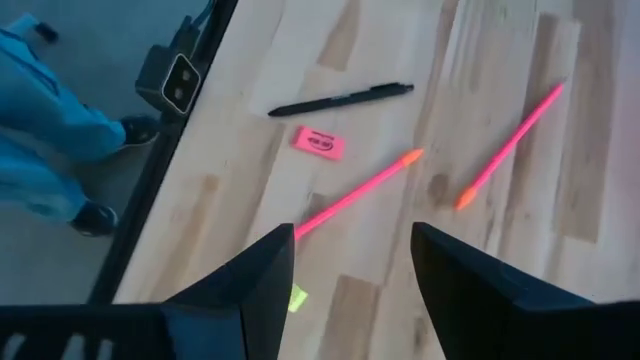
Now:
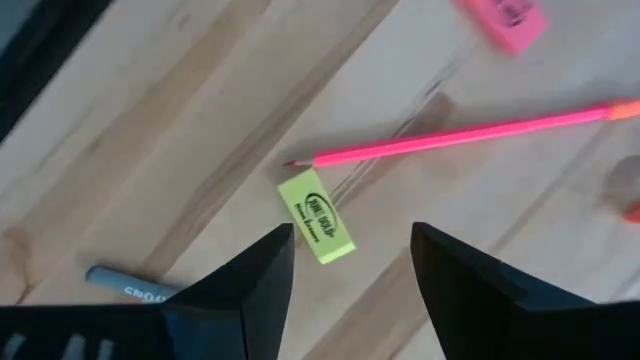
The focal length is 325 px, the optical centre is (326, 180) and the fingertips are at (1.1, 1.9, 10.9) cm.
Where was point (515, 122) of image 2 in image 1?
[358, 188]
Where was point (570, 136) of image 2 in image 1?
[394, 181]
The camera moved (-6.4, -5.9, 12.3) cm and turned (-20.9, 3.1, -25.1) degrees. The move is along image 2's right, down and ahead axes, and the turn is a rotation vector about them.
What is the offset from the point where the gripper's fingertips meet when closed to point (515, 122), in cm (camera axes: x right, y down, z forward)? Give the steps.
In image 1: (358, 188)
Lens distortion: small
Without the rotation = (358, 188) rotated by (20.9, -3.1, 25.1) degrees = (362, 79)
Parallax in x = 362 - 515 = -153 px
Pixels from centre = 362 - 326 = 36 px
Depth = (focal length · move right - pixels from centre · move ahead) / parallax = (325 · (-6.4) - 36 · 12.3) / (-153) = (-2080 - 442.8) / (-153) = -2522.8 / (-153) = 16.5 cm
Right of the camera = (x - centre x) · depth / focal length = (515 - 326) · 16.5 / 325 = 9.6 cm
Down from the camera = (y - centre y) · depth / focal length = (122 - 180) · 16.5 / 325 = -2.9 cm
Offset = (right, down, depth) - fingertips = (9.6, -2.9, 16.5) - (1.1, 1.9, 10.9) = (8.5, -4.8, 5.6) cm
Between the fingers? no
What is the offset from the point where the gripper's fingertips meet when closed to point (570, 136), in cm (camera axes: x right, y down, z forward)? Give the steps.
In image 1: (394, 181)
Lens distortion: small
Without the rotation = (394, 181) rotated by (20.9, -3.1, 25.1) degrees = (399, 89)
Parallax in x = 399 - 570 = -171 px
Pixels from centre = 399 - 326 = 73 px
Depth = (focal length · move right - pixels from centre · move ahead) / parallax = (325 · (-6.4) - 73 · 12.3) / (-171) = (-2080 - 897.9) / (-171) = -2977.9 / (-171) = 17.4 cm
Right of the camera = (x - centre x) · depth / focal length = (570 - 326) · 17.4 / 325 = 13.1 cm
Down from the camera = (y - centre y) · depth / focal length = (136 - 180) · 17.4 / 325 = -2.4 cm
Offset = (right, down, depth) - fingertips = (13.1, -2.4, 17.4) - (1.1, 1.9, 10.9) = (12.0, -4.3, 6.5) cm
Between the fingers? no
